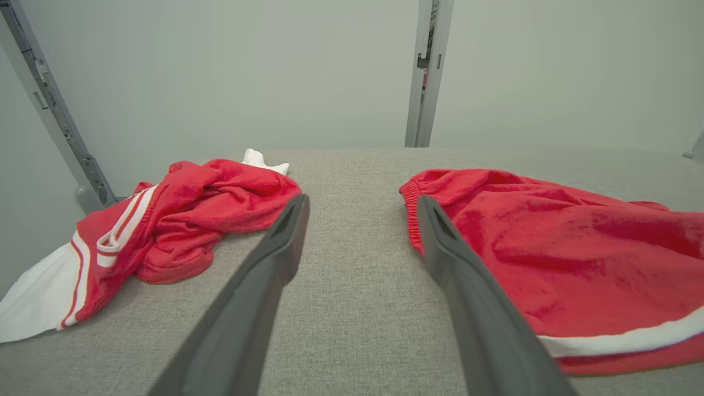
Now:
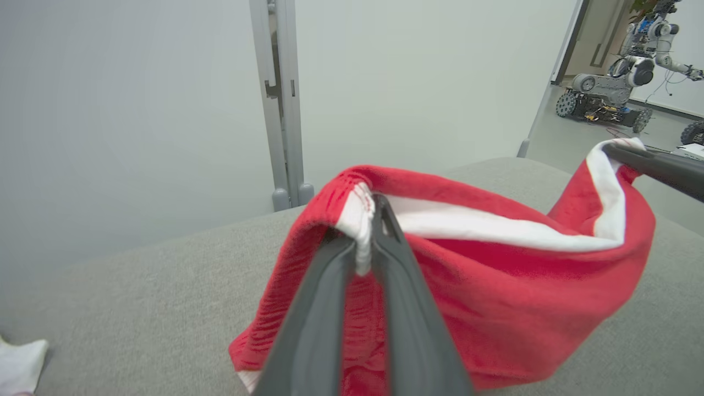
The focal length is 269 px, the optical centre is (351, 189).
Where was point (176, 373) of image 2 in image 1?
[357, 191]
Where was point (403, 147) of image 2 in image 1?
[533, 131]
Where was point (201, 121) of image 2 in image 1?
[365, 82]
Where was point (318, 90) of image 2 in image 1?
[460, 65]
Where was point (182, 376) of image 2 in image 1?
[360, 193]
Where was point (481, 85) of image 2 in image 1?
[638, 77]
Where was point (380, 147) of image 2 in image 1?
[509, 126]
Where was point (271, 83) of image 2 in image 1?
[423, 56]
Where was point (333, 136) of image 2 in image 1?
[465, 108]
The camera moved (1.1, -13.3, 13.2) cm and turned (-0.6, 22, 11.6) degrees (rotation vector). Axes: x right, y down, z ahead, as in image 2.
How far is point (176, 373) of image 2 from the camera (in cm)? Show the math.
Same point in image 1: (357, 191)
Lens distortion: too large to triangulate
Depth: about 20.1 cm
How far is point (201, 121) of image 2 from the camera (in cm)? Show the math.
Same point in image 1: (365, 82)
Lens distortion: small
Corrected for the turn = (365, 82) rotated by (0.6, -22, -11.6) degrees = (234, 81)
Disparity in y = 81 - 121 = -40 px
Pixels from centre = 81 - 189 = -108 px
Depth = (focal length * move down - pixels from centre * move ahead) / disparity = (269 * (-13.3) - (-108) * 13.2) / (-40) = (-3577.7 - (-1425.6)) / (-40) = -2152.1 / (-40) = 53.8 cm
